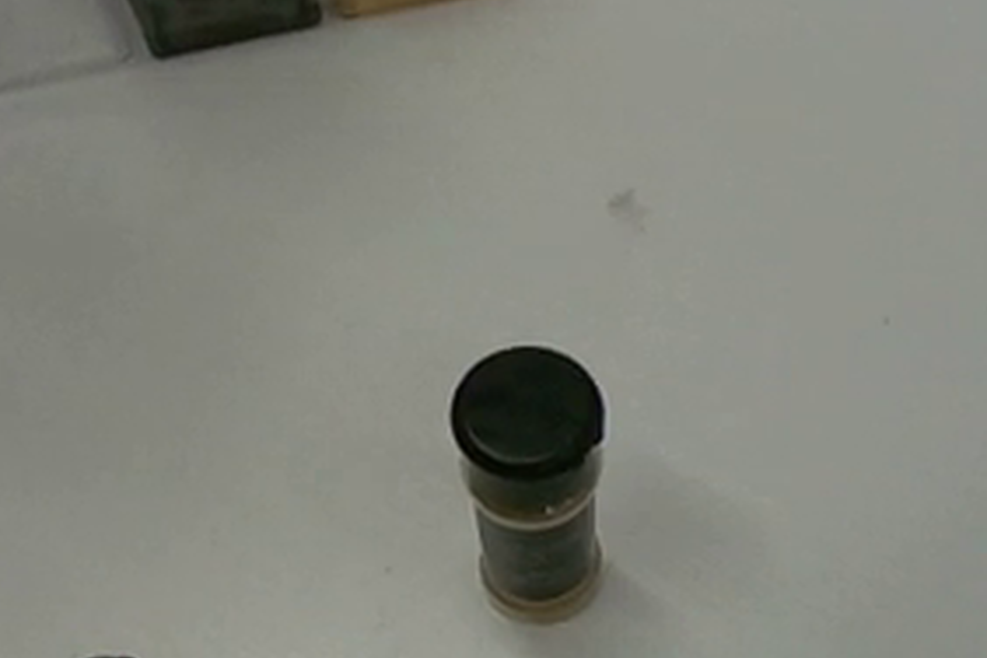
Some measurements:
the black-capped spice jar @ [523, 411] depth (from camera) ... 36.4 cm.
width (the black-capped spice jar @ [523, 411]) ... 3.5 cm.
